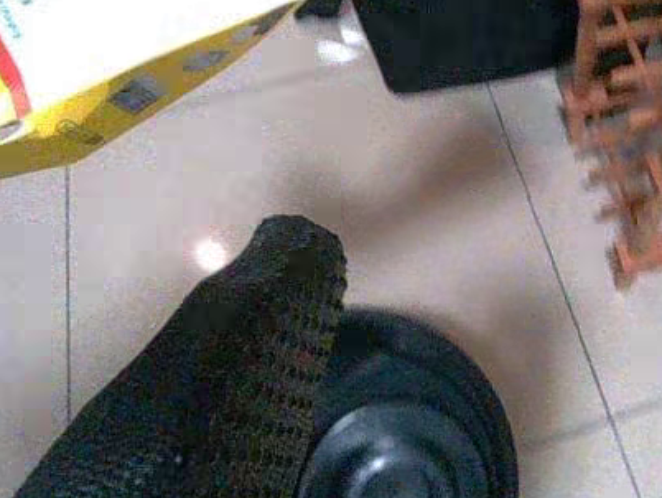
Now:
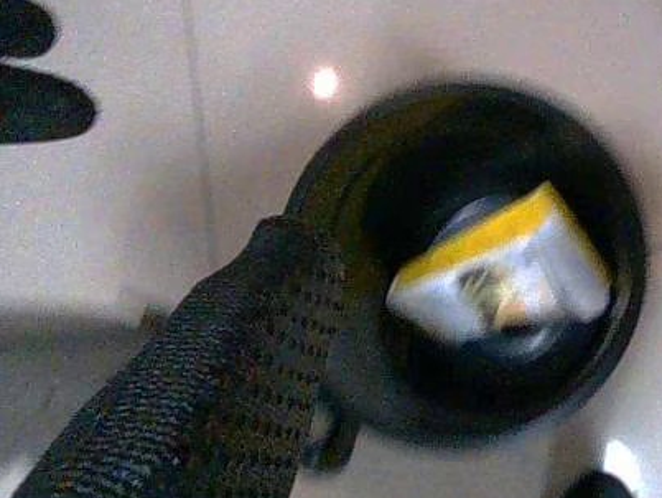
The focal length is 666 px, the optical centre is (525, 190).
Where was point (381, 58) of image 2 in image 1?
hidden
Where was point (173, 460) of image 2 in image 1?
on the gripper
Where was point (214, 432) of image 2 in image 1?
on the gripper
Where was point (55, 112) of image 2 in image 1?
out of view
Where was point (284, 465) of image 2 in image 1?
on the gripper
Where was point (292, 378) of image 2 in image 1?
on the gripper
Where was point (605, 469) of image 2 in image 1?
out of view
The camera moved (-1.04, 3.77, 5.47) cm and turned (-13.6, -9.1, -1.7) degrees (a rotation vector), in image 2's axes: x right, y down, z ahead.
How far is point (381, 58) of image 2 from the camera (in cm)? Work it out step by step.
Same point in image 1: hidden, so can't triangulate
Depth by eye ~ 72.5 cm
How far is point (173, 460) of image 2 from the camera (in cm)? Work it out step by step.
Same point in image 1: it moves with the camera, so can't triangulate
Depth by eye ~ 5.8 cm
